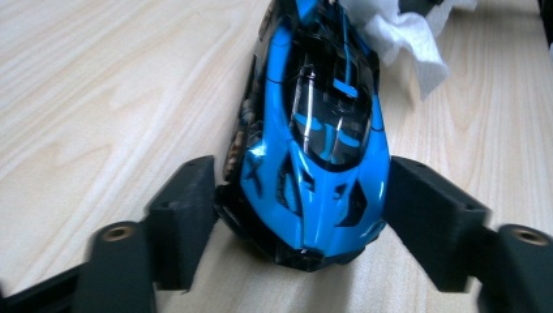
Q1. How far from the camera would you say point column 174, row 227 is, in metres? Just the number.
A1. 0.07

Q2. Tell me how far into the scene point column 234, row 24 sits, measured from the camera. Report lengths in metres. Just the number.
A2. 0.19

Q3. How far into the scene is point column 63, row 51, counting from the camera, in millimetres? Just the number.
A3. 161

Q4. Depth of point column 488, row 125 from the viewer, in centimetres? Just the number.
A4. 17

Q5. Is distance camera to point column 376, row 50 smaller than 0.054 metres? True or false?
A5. false

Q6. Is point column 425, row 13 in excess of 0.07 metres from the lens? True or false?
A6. true

